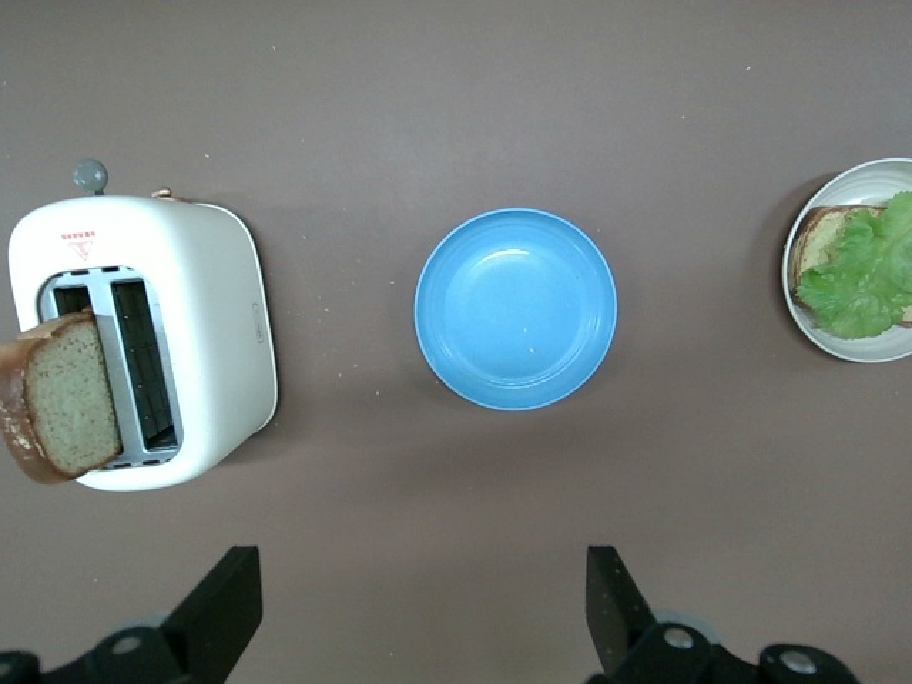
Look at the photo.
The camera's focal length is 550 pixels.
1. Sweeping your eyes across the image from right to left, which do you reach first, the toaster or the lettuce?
The lettuce.
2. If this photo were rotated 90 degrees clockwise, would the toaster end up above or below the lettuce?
Above.
